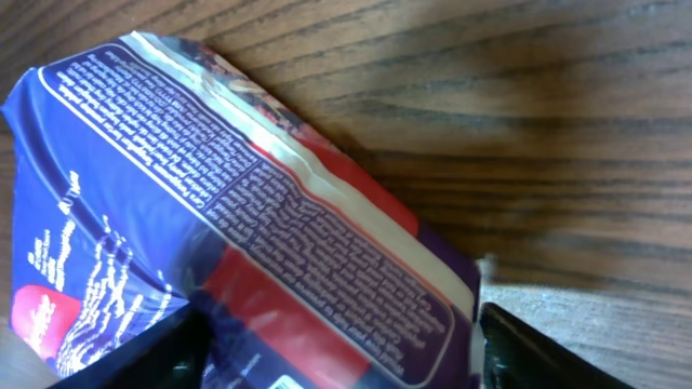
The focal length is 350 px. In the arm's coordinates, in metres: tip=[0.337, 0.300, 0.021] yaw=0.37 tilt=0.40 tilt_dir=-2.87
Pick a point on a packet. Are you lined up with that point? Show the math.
Packet: pixel (193, 203)
Spot straight below the gripper: (377, 263)
Gap right in the image ≈ -0.027 m
Gap up in the image ≈ 0.037 m
Image right, in the arm's axes = (cos(yaw), sin(yaw)) = (cos(0.37), sin(0.37)) = (0.932, 0.362)
Image up, in the arm's axes = (-sin(yaw), cos(yaw)) = (-0.362, 0.932)
Move = gap right · image right + gap up · image up = -0.027 · (0.932, 0.362) + 0.037 · (-0.362, 0.932) = (-0.039, 0.025) m
New position = tip + move = (0.337, 0.300) + (-0.039, 0.025) = (0.298, 0.325) m
Length of the move = √((-0.039)² + 0.025²) = 0.046 m
Lined up (within 0.02 m)? 0.046 ≥ 0.02, so no
